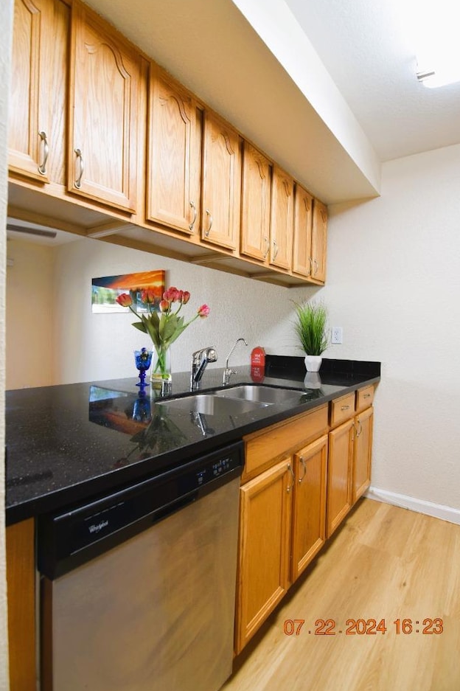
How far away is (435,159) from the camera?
92.4 inches

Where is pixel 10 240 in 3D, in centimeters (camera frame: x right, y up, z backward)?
(-279, 134, -455)

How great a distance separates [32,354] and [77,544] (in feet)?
15.5

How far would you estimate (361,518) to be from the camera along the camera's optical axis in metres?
2.35

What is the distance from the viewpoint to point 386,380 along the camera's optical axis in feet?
8.38

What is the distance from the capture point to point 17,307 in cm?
461

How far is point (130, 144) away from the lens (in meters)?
1.21

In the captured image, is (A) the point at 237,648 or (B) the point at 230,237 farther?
(B) the point at 230,237

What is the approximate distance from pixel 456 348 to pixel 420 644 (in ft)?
5.29

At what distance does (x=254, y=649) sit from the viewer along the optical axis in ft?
4.46

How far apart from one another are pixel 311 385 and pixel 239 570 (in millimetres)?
1137

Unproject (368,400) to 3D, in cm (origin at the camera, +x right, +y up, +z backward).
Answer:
(97, -39, -250)

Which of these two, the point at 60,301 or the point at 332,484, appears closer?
the point at 332,484

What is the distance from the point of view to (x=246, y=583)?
1205 millimetres

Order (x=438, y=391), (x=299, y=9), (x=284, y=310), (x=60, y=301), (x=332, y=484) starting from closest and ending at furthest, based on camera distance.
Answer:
(x=299, y=9), (x=332, y=484), (x=438, y=391), (x=284, y=310), (x=60, y=301)

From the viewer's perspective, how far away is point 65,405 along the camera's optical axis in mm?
1355

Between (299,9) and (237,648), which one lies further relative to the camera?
(299,9)

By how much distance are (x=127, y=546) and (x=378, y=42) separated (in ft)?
6.87

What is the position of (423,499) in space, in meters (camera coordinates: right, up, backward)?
(1.31, -1.04, -2.43)

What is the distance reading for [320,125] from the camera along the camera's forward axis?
5.47ft

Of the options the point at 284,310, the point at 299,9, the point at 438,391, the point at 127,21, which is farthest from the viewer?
the point at 284,310

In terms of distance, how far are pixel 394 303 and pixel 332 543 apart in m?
1.61

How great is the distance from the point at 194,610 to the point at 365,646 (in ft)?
2.88
